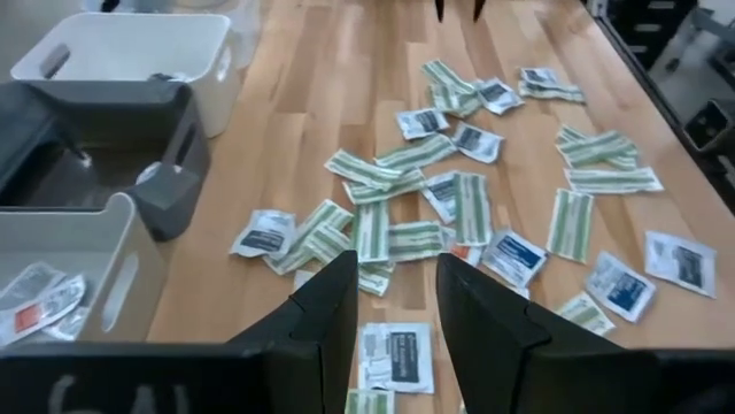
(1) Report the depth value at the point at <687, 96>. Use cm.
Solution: 199.3 cm
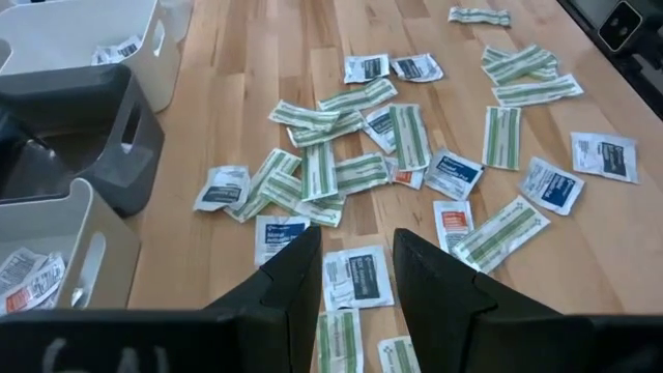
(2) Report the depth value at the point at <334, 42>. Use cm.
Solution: 45.5 cm
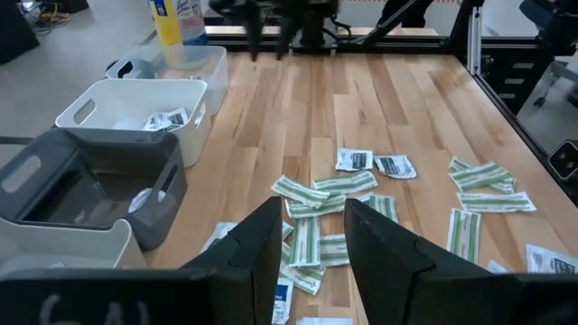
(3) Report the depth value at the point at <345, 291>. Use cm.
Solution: 31.3 cm
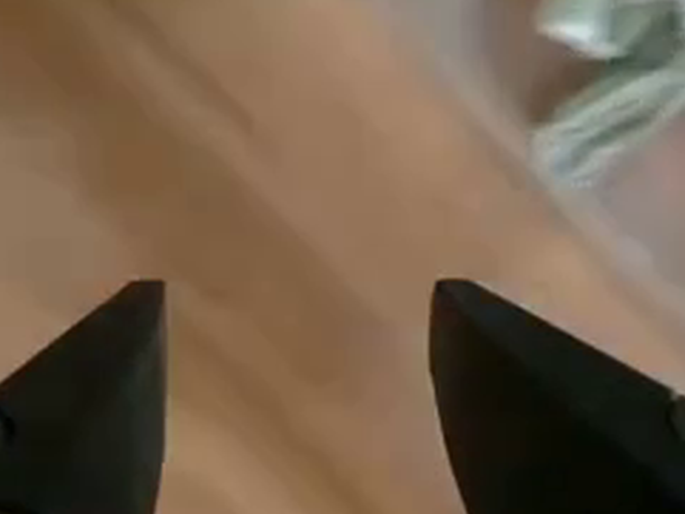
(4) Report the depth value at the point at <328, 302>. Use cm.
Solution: 28.9 cm
